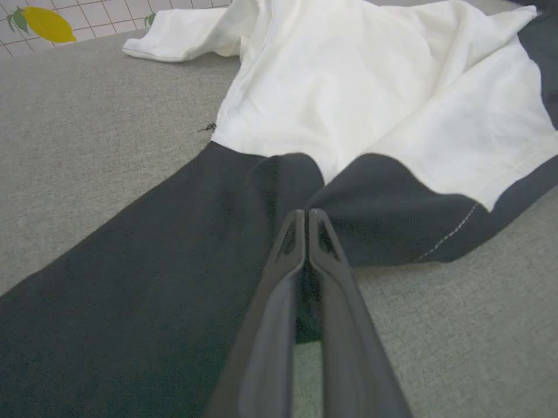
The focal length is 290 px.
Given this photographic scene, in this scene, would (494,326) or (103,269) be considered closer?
(494,326)

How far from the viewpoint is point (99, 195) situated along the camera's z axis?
17.5 centimetres

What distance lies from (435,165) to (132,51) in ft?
0.900

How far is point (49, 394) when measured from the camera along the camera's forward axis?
0.416 feet

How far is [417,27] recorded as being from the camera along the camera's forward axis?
0.764 feet

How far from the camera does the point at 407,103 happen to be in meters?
0.201

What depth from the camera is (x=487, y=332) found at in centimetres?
12.9

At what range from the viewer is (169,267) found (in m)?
0.152

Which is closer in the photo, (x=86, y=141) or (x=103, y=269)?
(x=103, y=269)

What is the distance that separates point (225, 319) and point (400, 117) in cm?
17.1

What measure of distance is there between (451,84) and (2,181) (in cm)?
30.9

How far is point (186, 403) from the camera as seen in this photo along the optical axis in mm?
118

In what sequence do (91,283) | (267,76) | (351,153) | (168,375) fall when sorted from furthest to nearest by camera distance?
1. (267,76)
2. (351,153)
3. (91,283)
4. (168,375)

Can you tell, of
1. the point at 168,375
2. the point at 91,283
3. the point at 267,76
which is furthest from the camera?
the point at 267,76

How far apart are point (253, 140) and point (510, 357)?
0.584 ft

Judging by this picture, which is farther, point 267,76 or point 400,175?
point 267,76

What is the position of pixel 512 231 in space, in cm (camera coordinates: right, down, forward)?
(13.3, 1.3, 15.3)

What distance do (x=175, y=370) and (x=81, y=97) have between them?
0.221m

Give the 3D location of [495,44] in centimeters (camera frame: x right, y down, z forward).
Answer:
(18.2, -13.9, 22.0)

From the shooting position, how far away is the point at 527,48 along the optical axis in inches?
9.17

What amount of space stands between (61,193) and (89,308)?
79 millimetres

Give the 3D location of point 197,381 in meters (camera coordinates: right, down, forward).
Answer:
(-0.034, 0.071, 0.121)

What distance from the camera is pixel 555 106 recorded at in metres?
0.198
